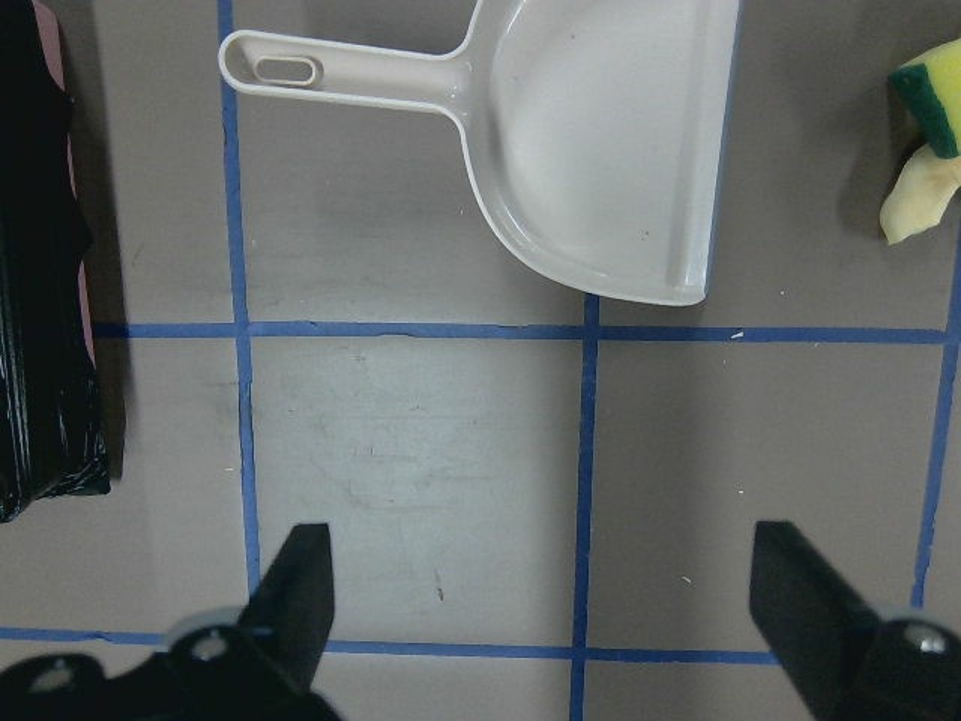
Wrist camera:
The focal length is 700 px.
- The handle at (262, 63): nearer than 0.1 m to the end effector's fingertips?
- No
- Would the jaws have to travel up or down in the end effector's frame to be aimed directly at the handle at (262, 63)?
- Up
